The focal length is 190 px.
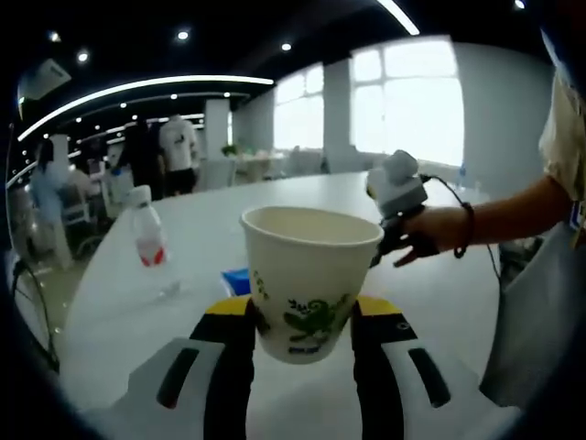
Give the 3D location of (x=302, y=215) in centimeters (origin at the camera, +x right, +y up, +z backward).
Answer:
(0.1, -0.1, -12.3)

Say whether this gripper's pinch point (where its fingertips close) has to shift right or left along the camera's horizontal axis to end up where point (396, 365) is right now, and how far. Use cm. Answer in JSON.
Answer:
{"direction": "right", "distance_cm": 3.7}

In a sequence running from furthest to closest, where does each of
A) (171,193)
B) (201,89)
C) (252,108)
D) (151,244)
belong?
(252,108) > (201,89) > (171,193) > (151,244)

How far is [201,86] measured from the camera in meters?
3.773

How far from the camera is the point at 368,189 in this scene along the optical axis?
0.243 m

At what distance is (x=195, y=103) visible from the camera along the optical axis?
14.880 feet

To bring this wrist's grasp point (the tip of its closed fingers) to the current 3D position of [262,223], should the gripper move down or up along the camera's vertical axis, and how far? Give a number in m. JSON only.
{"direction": "up", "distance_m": 0.046}

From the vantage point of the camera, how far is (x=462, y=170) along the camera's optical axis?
1223 millimetres

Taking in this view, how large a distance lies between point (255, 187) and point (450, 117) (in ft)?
7.391

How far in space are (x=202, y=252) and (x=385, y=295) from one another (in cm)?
37.0

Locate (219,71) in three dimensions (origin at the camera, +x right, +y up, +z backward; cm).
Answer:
(-177.9, 314.8, -311.9)

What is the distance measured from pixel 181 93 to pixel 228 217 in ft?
16.713

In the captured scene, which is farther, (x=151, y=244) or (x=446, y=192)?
(x=446, y=192)

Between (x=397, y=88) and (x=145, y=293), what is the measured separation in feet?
9.753

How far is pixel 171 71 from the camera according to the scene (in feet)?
7.927

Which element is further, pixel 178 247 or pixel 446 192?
pixel 446 192

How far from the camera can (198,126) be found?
15.872ft

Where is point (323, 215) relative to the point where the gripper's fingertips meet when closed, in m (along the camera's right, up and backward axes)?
(0.017, 0.050, 0.004)

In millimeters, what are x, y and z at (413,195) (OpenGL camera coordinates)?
(132, 22, -199)

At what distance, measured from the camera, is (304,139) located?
375.3cm

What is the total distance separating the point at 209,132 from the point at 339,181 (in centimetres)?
506.5

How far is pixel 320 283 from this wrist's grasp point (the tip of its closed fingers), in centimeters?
5.8

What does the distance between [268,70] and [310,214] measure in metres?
4.905

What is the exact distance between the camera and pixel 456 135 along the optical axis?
153.2 centimetres

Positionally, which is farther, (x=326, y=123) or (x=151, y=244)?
(x=326, y=123)

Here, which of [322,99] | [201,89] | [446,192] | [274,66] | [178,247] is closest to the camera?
[178,247]

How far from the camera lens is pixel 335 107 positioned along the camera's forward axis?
2.894 metres
